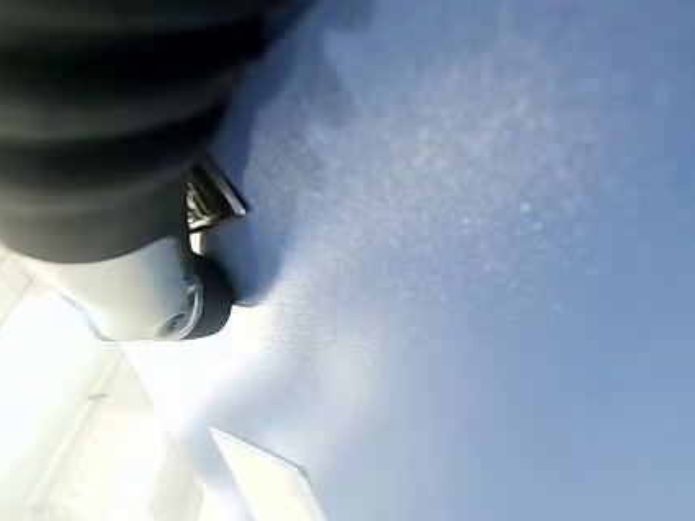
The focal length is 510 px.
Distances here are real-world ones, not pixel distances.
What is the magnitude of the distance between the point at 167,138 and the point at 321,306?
0.054m

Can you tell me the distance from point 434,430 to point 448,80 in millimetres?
78

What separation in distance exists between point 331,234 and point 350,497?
0.088 m

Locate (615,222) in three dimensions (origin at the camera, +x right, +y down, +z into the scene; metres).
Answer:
(0.034, -0.005, 0.063)

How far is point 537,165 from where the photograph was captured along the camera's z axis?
64mm

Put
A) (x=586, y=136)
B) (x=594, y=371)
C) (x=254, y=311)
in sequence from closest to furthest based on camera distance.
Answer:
(x=586, y=136) → (x=594, y=371) → (x=254, y=311)

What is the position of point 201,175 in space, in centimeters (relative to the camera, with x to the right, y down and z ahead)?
(-2.6, -1.6, 9.4)

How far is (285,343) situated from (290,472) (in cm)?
5.1

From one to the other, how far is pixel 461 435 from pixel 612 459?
0.031m

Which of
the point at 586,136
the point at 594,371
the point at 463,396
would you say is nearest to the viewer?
the point at 586,136

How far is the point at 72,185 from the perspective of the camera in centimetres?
6.7

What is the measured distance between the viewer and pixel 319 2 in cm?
6.9

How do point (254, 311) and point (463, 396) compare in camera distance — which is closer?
point (463, 396)

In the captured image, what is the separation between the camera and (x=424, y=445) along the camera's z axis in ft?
0.389

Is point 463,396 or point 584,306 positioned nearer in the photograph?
point 584,306

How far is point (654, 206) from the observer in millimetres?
59

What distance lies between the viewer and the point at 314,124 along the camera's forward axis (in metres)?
0.079

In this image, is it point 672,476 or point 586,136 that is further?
point 672,476

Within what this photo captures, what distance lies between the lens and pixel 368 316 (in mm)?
106

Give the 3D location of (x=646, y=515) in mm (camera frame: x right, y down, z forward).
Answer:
(52, 44, 89)

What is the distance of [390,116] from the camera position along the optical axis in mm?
72

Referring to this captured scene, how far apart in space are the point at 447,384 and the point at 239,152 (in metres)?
0.060

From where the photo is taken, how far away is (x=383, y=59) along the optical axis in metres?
0.067
